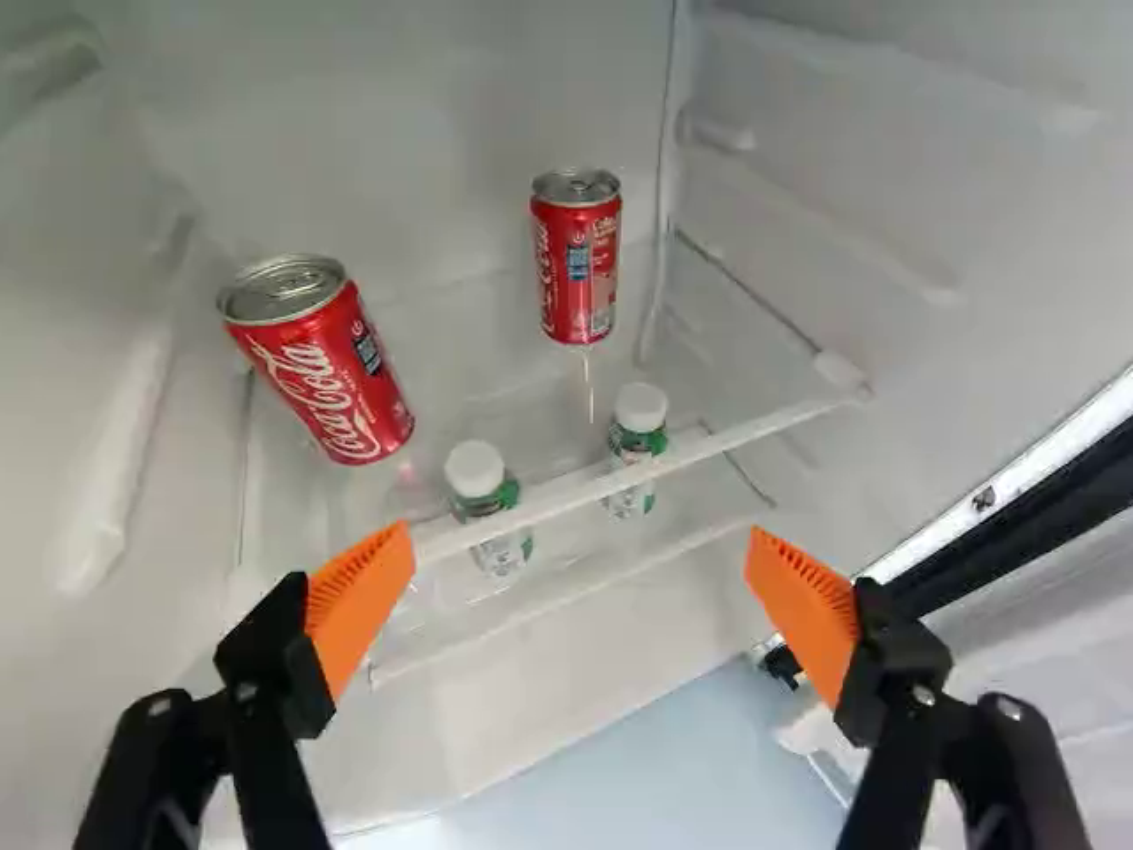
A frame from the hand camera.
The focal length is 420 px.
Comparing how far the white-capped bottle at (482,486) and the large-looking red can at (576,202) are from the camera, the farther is the white-capped bottle.
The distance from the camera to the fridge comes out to 26.7 cm.
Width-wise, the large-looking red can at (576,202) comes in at 5.2 cm.
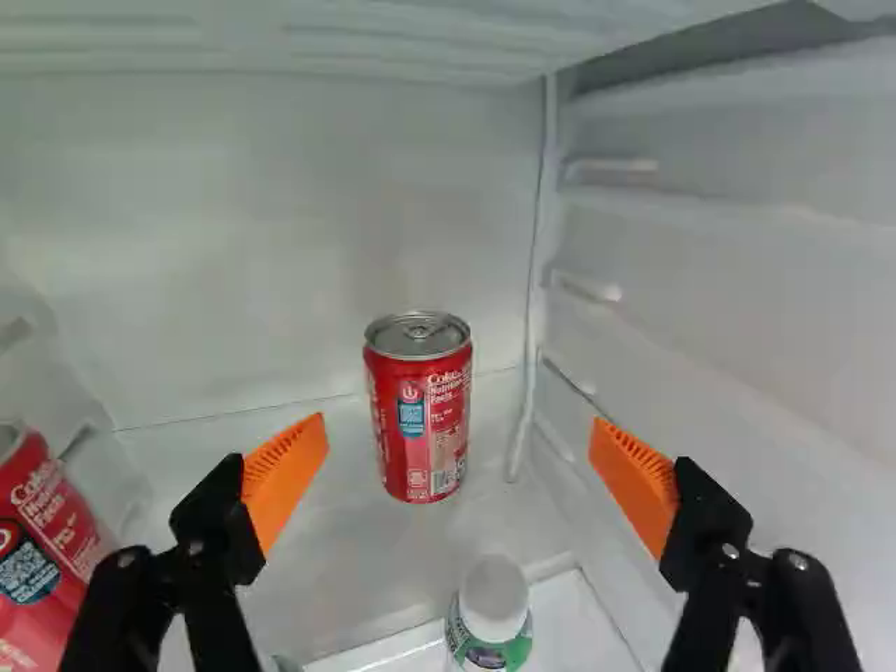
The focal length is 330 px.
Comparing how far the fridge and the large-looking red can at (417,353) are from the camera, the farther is the fridge.
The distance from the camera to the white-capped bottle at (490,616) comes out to 18.3 cm.
